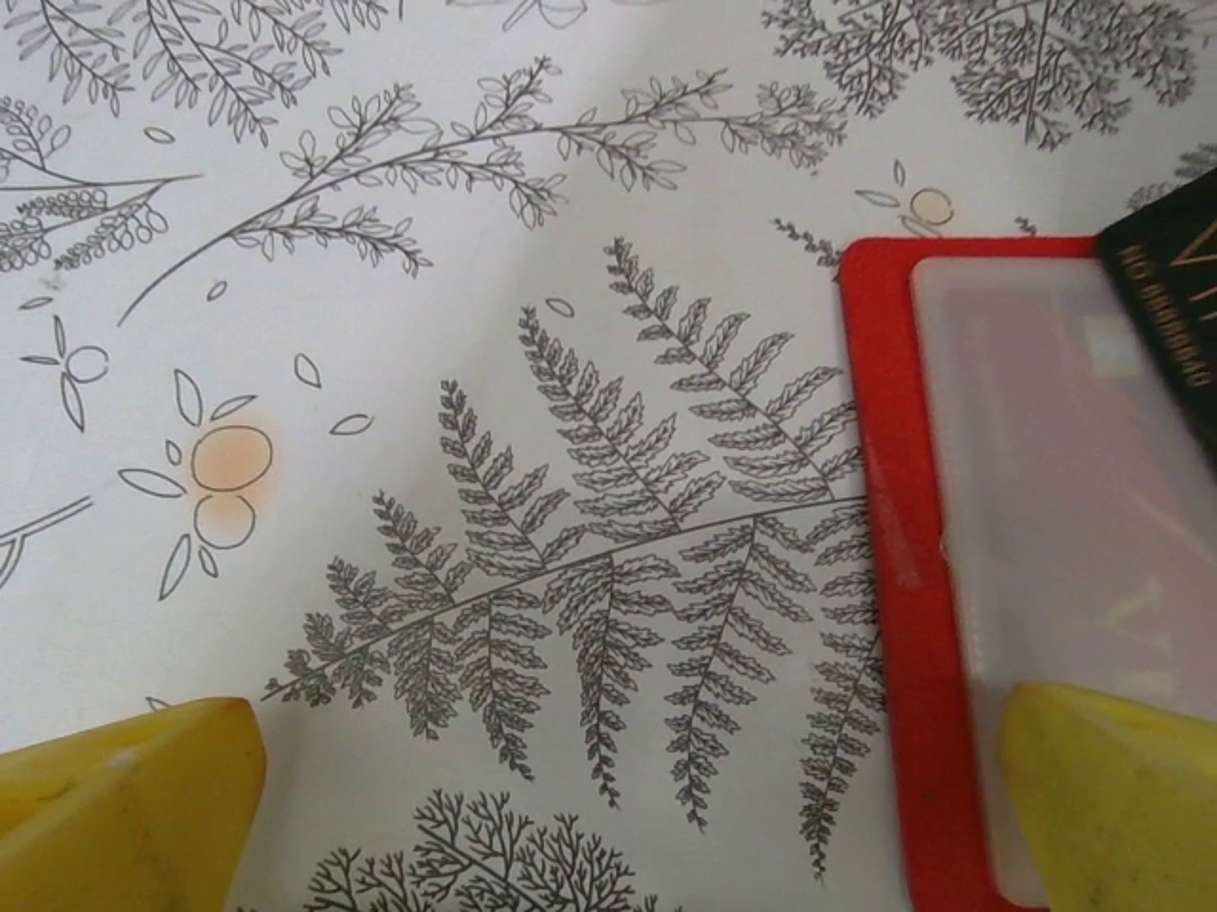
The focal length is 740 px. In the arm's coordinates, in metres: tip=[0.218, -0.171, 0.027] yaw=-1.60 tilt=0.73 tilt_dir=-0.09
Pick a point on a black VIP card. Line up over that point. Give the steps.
Black VIP card: pixel (1160, 251)
Spot straight below the gripper: (623, 720)
Error right in the picture ≈ 0.084 m
Error up in the picture ≈ 0.069 m
Picture right, in the arm's axes = (cos(yaw), sin(yaw)) = (cos(-1.60), sin(-1.60)) = (-0.029, -1.000)
Picture up, in the arm's axes = (-sin(yaw), cos(yaw)) = (1.000, -0.029)
Move = error right · picture right + error up · picture up = 0.084 · (-0.029, -1.000) + 0.069 · (1.000, -0.029) = (0.067, -0.086) m
Target = tip + move = (0.218, -0.171) + (0.067, -0.086) = (0.285, -0.257) m
Distance to move = √(0.067² + (-0.086)²) = 0.109 m
Already lined up (within 0.02 m)? 0.109 ≥ 0.02, so no
